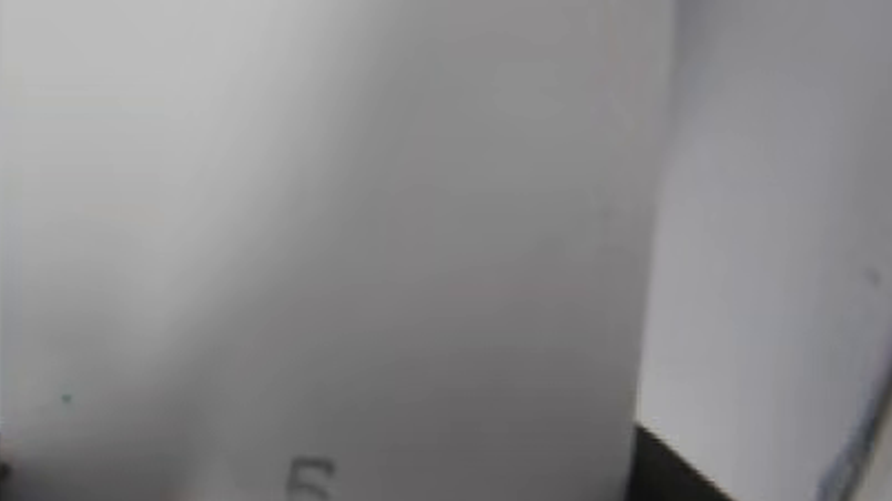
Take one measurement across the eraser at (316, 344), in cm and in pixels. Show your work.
True span ≈ 6.0 cm
Endpoints: (1, 344), (640, 344)
Span in the image = 640 - 1 = 639 px
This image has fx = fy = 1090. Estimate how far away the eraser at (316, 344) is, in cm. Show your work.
Distance = focal length × true span / span in the image = 1090 × 6.0 / 639 = 10.2 cm
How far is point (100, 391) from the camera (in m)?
0.10
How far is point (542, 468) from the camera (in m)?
0.10
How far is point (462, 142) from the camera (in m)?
0.10
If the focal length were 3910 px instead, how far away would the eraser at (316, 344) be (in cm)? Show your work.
Distance = focal length × true span / span in the image = 3910 × 6.0 / 639 = 36.7 cm
